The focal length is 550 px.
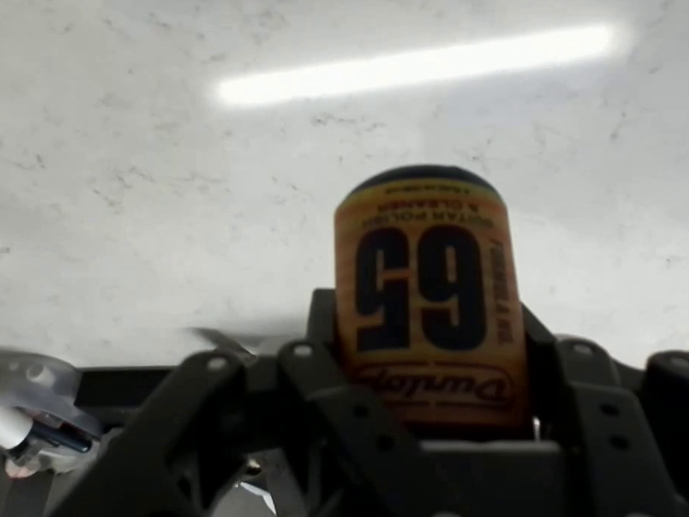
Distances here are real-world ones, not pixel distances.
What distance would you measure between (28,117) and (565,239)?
26.2 centimetres

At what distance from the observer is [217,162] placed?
0.807 ft

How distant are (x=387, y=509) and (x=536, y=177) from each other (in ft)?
0.686

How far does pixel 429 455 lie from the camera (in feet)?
0.305

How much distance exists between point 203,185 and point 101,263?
0.109 metres

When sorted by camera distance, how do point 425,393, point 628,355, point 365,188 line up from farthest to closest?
point 628,355
point 365,188
point 425,393

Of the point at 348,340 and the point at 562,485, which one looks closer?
the point at 562,485

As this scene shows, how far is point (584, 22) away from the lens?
0.188 metres

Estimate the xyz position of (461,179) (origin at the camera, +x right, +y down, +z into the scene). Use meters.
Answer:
(0.031, -0.021, 0.147)

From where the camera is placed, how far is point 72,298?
36.2cm

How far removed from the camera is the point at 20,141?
23.6 cm

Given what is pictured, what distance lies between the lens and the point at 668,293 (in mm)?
338

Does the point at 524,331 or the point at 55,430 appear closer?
the point at 524,331

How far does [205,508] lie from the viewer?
0.101 meters

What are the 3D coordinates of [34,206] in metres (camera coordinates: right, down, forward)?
(-0.162, -0.027, 0.276)

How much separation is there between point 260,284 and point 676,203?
0.732 feet

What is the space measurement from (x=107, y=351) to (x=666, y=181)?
15.89 inches

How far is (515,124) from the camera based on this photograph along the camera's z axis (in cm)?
22.6

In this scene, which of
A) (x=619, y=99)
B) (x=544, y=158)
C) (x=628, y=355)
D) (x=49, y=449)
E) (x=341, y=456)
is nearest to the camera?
(x=341, y=456)

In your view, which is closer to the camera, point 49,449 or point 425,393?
point 425,393

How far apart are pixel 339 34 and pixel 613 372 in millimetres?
137

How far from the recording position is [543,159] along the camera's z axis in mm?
243

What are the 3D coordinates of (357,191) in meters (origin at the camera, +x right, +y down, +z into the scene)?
(0.004, -0.018, 0.150)
